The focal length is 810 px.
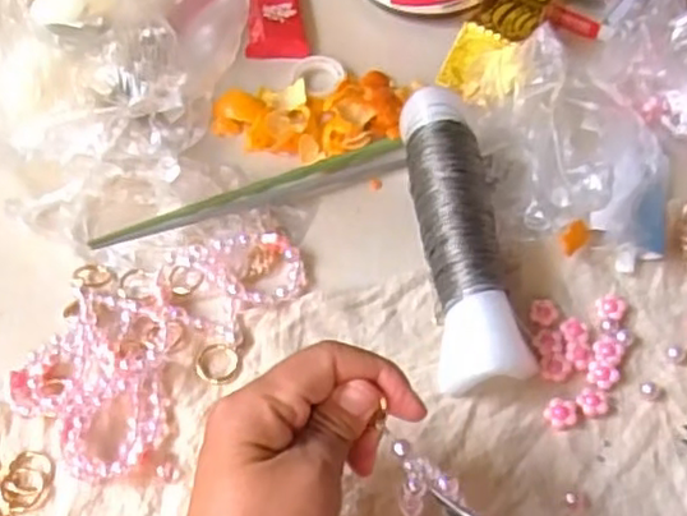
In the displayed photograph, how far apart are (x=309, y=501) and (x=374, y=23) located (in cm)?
40.3

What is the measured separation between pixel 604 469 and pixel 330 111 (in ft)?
0.903

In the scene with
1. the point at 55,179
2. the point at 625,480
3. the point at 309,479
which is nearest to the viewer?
the point at 309,479

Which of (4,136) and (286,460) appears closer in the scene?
(286,460)

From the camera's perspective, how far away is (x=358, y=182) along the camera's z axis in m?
0.509

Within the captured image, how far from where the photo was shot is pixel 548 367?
427mm

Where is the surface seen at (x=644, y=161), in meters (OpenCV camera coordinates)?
(0.166, -0.053, 0.468)

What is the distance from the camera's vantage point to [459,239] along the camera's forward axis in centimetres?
43.2

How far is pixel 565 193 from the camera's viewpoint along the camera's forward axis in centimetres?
43.6

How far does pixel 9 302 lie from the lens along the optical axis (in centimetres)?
46.3

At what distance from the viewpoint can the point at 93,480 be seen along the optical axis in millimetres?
393

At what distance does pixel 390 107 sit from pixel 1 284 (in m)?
0.262

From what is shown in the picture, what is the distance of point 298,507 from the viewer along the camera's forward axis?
0.292 metres

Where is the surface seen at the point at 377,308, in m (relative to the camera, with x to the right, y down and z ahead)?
(0.019, 0.028, 0.453)

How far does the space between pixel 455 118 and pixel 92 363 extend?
24.6cm

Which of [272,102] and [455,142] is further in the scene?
[272,102]

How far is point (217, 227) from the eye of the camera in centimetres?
48.3

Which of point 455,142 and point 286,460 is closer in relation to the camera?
point 286,460

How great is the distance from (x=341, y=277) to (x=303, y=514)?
0.641ft

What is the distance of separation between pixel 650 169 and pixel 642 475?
0.168 m

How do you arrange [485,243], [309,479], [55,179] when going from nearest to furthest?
[309,479] < [485,243] < [55,179]

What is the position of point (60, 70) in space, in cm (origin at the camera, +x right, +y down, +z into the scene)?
(-14.7, -9.7, 42.4)

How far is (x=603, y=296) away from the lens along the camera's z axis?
0.451 meters
